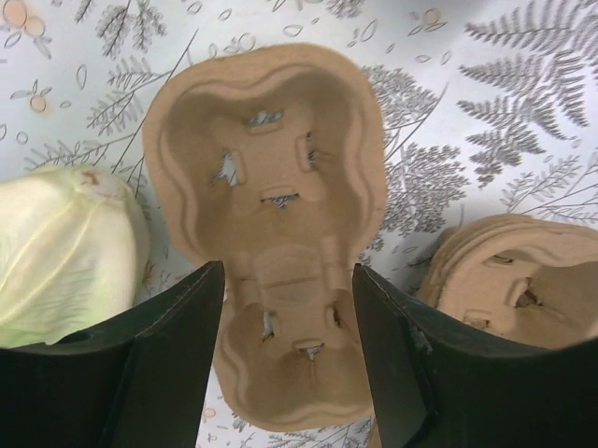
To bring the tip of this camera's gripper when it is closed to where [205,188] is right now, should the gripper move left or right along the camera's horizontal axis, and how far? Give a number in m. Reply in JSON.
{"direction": "left", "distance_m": 0.041}

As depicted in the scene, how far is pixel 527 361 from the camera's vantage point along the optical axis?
0.04m

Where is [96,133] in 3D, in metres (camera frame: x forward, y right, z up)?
(0.201, -0.108, 0.052)

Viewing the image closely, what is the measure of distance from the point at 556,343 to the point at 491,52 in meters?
0.16

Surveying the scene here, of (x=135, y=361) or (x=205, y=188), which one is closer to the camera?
(x=135, y=361)

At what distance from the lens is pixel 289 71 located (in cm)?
14.9

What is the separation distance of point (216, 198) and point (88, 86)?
0.09 meters

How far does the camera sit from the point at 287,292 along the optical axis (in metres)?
0.18

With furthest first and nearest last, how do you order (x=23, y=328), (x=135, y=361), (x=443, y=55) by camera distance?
(x=443, y=55), (x=23, y=328), (x=135, y=361)

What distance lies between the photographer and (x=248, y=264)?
184mm

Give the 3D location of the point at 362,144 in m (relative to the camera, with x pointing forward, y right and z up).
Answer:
(0.159, 0.031, 0.036)

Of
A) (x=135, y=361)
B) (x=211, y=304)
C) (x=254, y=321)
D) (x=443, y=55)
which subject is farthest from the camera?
(x=254, y=321)

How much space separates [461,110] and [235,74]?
0.13 metres

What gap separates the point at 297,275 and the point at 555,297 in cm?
15.0

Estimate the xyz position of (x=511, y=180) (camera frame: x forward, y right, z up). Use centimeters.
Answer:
(21.7, 13.1, 2.8)

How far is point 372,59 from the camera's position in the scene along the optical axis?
0.624 feet

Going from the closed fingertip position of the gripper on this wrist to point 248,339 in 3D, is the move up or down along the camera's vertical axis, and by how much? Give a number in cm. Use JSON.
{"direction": "down", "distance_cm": 4.8}

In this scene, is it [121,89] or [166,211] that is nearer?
[166,211]

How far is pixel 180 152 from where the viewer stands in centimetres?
16.6

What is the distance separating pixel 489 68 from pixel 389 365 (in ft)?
0.57

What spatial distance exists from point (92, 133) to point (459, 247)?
201 mm

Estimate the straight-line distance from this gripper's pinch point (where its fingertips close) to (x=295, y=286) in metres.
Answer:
0.04

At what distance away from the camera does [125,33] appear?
183mm

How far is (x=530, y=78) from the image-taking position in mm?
196

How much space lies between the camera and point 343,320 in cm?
24.1

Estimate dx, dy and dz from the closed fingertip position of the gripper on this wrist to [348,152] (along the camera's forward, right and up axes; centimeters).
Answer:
(1.5, 2.7, 5.1)

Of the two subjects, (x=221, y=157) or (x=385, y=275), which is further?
(x=385, y=275)
